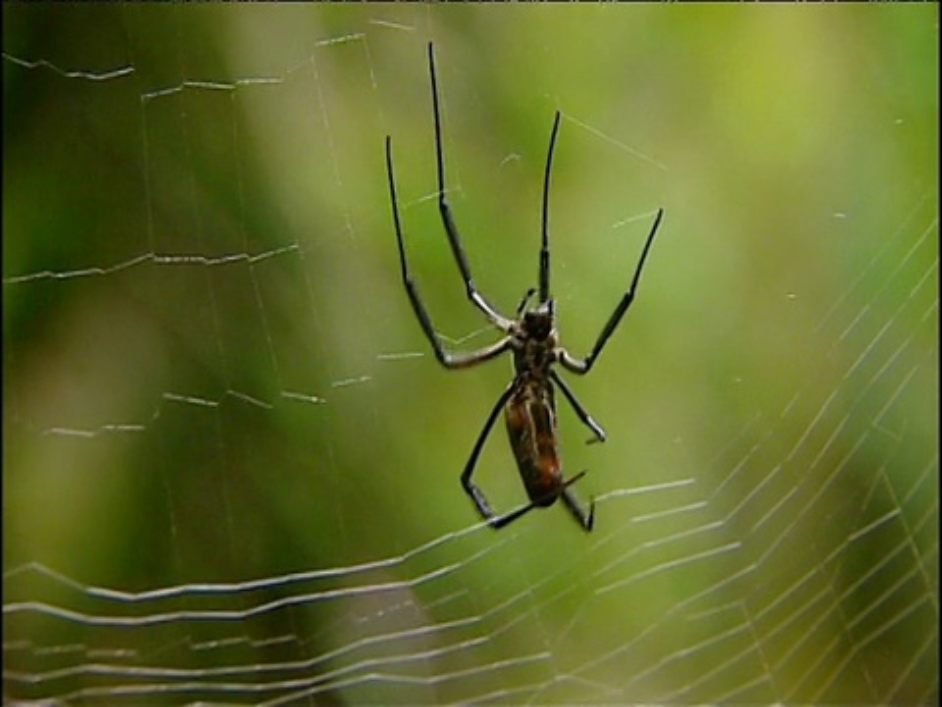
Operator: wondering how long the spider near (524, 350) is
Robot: 10.3 cm.
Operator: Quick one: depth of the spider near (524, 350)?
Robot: 37.7 cm.
